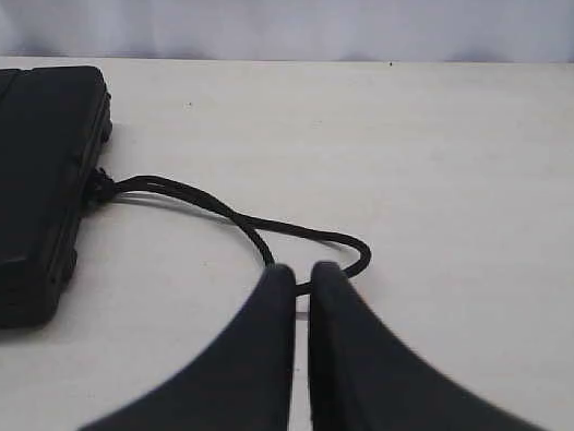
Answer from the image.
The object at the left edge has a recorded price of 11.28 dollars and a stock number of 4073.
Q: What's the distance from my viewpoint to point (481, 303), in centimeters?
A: 36.5 centimeters
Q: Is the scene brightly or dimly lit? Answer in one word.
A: Brightly
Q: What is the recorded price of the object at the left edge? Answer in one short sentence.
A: Its recorded price is 11.28 dollars.
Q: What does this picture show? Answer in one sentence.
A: A black case-like object with a black cord looped out from it sits on a pale tabletop, with two dark gripper fingers reaching in from the bottom.
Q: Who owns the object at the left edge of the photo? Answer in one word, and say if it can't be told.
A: Unknown
